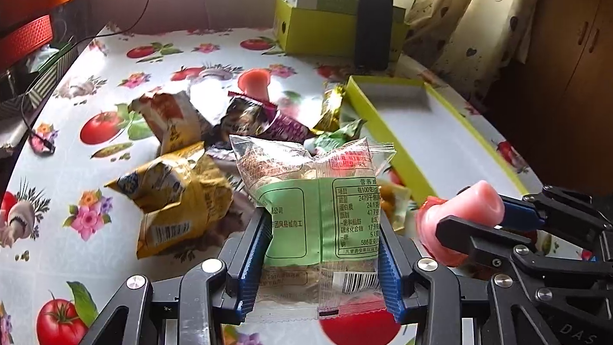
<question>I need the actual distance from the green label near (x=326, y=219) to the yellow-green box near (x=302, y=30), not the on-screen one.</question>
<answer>451 mm</answer>
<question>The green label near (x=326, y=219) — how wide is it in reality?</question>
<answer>40 mm</answer>
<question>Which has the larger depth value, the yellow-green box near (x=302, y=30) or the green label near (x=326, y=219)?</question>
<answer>The yellow-green box</answer>
